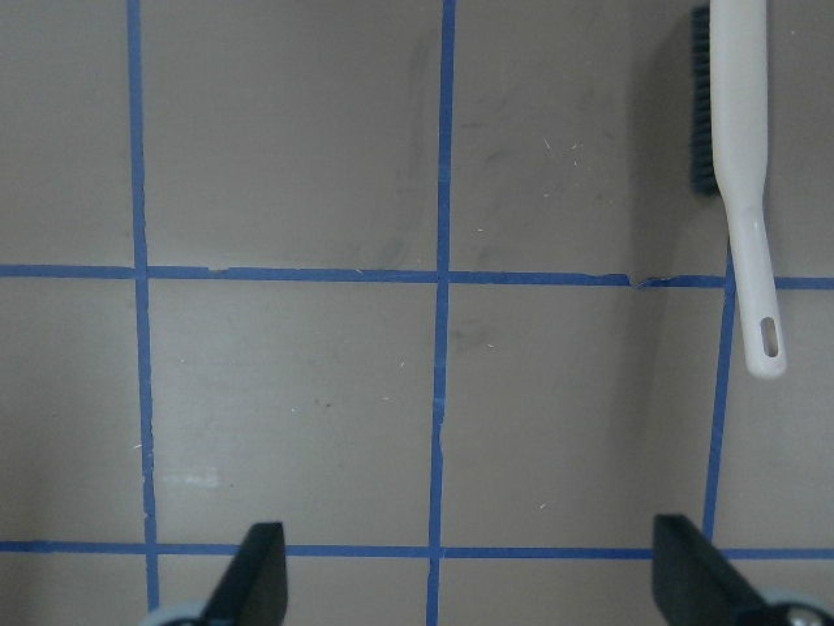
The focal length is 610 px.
What's the approach distance from the fingertips to the brush handle at (736, 20)? I need it in cm. Answer in JSON.
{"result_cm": 28.8}

lateral/vertical alignment correction for the brush handle at (736, 20)
I need it in cm. Answer in JSON. Use signs: + is left and down.
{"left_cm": -20.7, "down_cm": -23.5}

